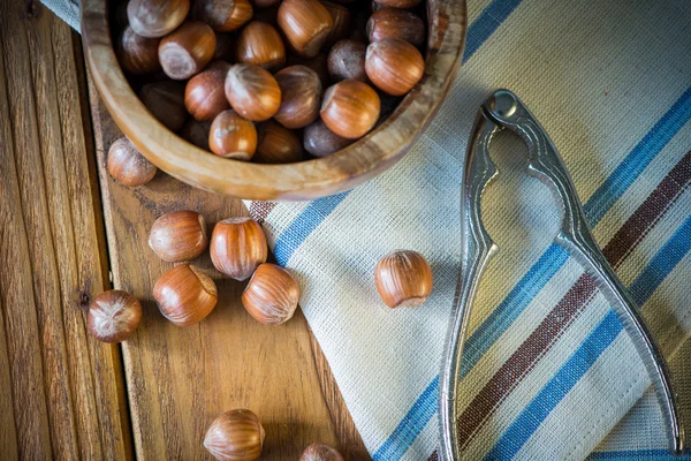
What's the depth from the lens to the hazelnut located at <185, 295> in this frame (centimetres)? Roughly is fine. 34 cm
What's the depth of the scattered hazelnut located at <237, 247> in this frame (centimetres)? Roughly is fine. 34 cm
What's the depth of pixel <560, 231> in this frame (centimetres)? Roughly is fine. 34 cm
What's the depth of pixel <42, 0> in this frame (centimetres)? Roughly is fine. 36 cm
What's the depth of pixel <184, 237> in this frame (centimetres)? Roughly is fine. 34 cm
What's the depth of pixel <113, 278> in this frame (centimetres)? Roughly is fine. 35 cm
